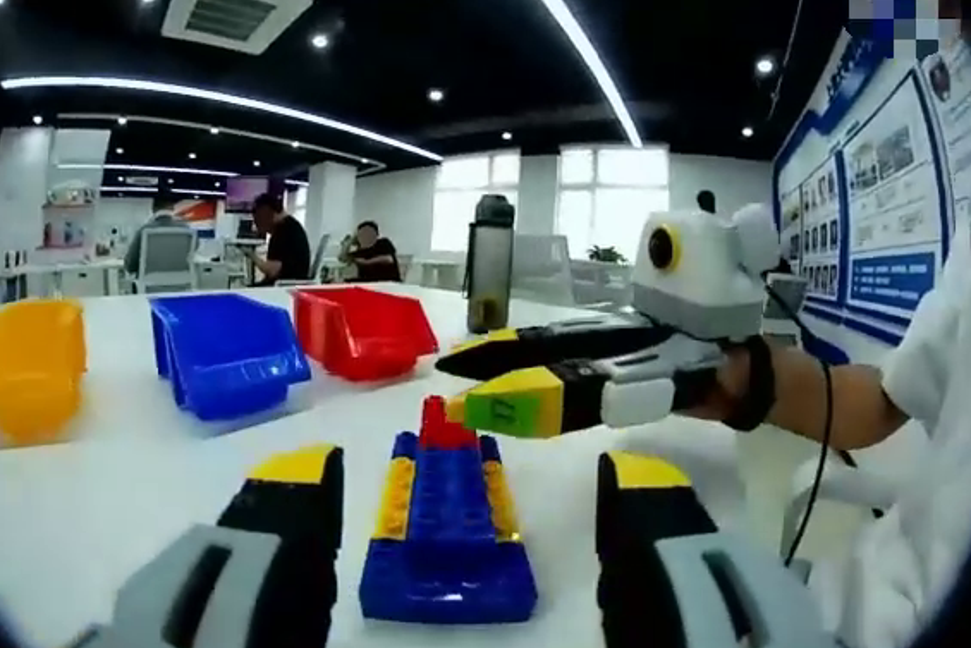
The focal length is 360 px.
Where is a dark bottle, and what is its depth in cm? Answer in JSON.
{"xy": [488, 265], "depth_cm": 60.6}
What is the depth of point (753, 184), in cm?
351.8
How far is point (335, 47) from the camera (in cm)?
266.5
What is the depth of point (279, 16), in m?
1.72
